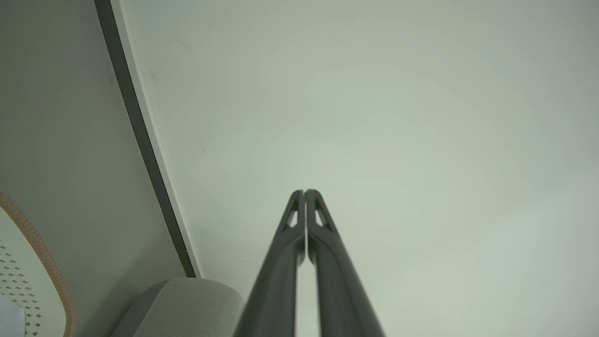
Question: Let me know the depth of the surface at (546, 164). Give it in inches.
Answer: 24.5 inches

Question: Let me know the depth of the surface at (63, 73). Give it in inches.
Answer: 17.0 inches

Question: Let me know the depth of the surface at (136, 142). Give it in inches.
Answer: 25.4 inches

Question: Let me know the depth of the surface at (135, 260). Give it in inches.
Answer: 25.5 inches

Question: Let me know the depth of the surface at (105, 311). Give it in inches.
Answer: 21.1 inches

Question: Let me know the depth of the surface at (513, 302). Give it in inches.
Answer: 35.8 inches

